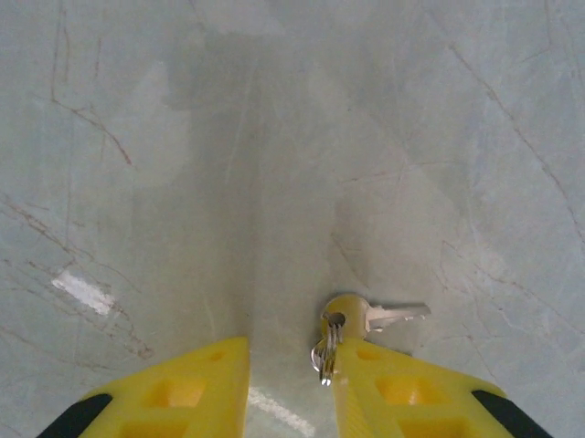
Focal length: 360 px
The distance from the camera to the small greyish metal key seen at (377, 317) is 9.7 cm.
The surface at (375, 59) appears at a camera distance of 7.6 cm.
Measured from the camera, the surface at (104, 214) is 7.9 cm away.
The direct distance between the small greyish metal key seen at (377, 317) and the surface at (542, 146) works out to 6.0 cm.
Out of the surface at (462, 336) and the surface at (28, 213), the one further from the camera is the surface at (462, 336).
